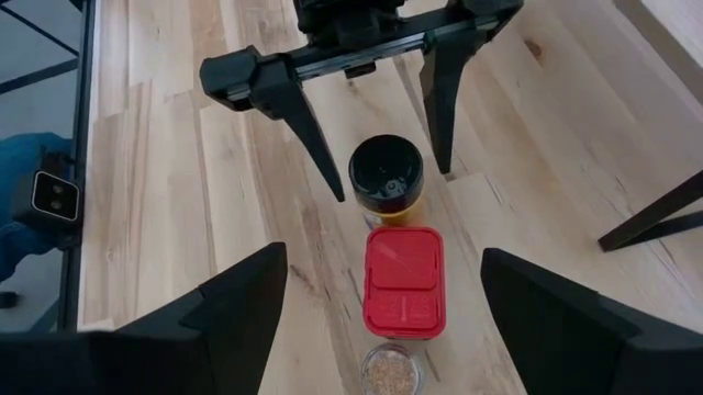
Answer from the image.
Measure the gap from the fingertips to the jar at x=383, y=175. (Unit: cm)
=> Around 10.7 cm
